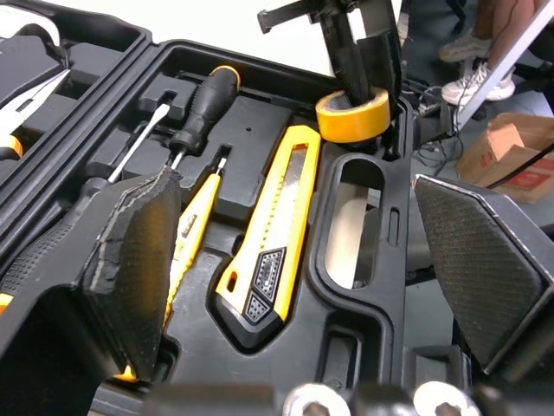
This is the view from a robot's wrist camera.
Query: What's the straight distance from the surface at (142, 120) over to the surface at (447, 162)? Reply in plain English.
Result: The vector from the surface at (142, 120) to the surface at (447, 162) has a length of 45.2 inches.
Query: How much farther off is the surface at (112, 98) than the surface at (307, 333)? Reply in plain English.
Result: Compared with the surface at (307, 333), the surface at (112, 98) is farther from the lens by 2.5 inches.
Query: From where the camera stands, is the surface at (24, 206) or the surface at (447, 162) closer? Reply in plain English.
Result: Between the surface at (24, 206) and the surface at (447, 162), the one more in the foreground is the surface at (24, 206).
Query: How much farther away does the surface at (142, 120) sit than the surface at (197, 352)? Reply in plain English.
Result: In this image, the surface at (142, 120) is behind the surface at (197, 352) by roughly 3.5 inches.
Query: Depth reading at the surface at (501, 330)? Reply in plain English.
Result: Seen from the camera, the surface at (501, 330) lies at a depth of 2.6 inches.
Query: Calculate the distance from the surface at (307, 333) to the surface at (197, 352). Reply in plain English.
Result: The real-world distance between the surface at (307, 333) and the surface at (197, 352) is approximately 1.9 inches.
